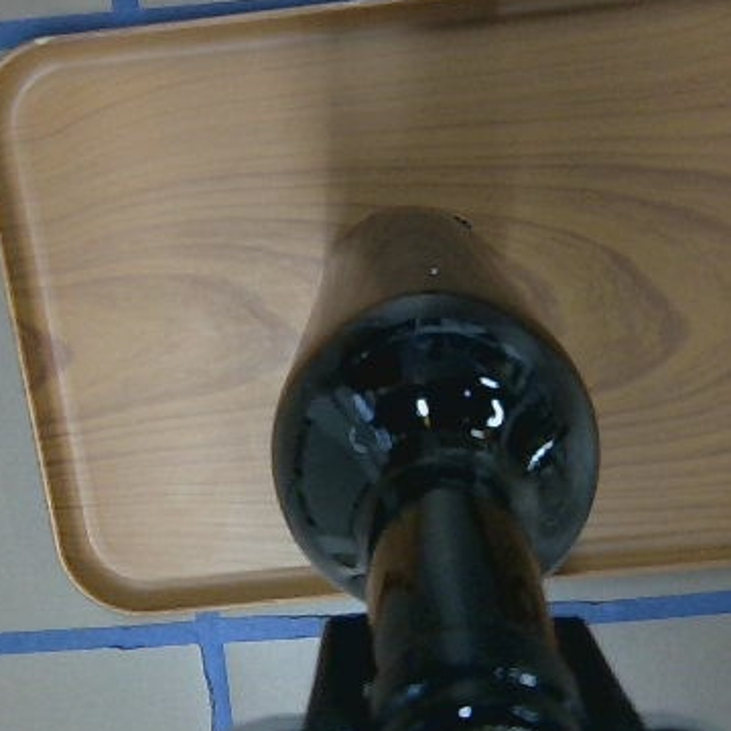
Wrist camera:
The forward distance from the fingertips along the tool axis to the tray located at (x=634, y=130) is 19.1 centimetres.
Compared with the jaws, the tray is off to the right.
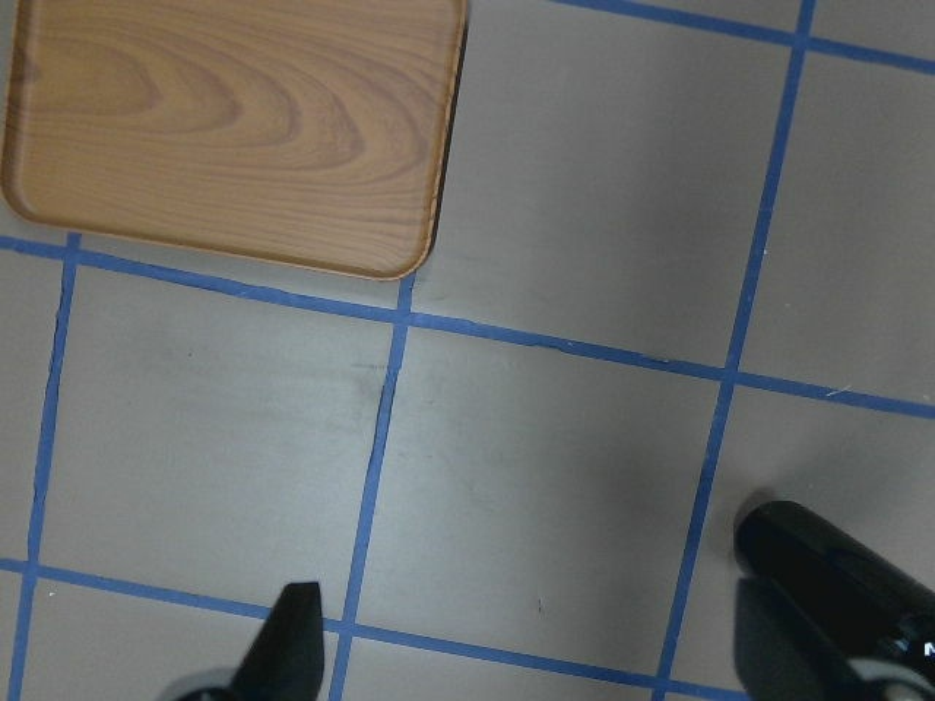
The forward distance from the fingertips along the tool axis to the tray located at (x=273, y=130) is 33.3 centimetres.
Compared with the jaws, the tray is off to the left.
